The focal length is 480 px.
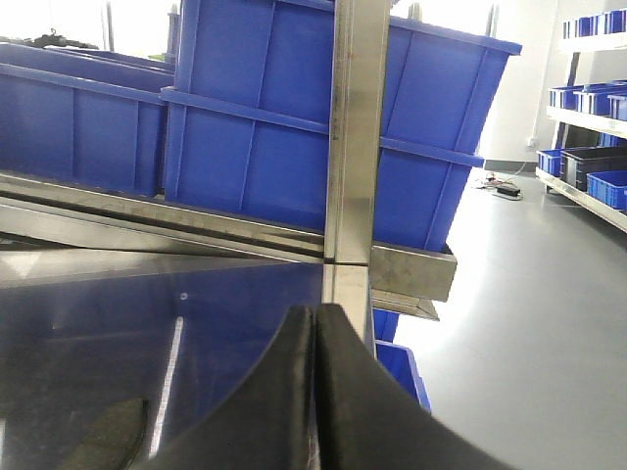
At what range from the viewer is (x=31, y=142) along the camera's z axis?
77.8 centimetres

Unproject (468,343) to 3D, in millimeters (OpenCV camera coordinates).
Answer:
(697, 549, 2167)

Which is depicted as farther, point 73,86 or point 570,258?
point 570,258

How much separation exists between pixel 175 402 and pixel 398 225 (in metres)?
0.461

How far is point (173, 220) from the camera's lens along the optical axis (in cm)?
71.0

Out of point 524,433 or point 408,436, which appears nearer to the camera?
point 408,436

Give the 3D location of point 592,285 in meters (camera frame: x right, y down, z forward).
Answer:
(1.577, 0.367, 2.747)

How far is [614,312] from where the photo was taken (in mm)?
2462

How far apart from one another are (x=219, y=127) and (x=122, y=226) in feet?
0.644

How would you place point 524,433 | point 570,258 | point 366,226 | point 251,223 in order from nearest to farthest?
point 366,226 < point 251,223 < point 524,433 < point 570,258

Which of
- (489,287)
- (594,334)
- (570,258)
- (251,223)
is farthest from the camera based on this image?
(570,258)

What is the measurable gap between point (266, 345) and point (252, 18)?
1.470ft

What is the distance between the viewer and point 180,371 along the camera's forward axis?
410 mm

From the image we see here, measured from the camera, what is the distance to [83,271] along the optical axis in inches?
23.50

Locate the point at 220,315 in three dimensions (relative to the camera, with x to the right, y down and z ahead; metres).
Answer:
(-0.096, 0.100, 0.505)

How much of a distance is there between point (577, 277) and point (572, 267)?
0.142 meters

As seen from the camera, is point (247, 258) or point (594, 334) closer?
point (247, 258)

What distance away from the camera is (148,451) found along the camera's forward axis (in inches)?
12.83

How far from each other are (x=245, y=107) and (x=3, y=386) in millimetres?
444

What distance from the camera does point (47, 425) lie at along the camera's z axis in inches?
13.64

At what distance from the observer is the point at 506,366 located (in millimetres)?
2014

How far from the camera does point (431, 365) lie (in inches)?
78.50

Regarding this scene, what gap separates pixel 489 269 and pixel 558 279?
0.377 metres
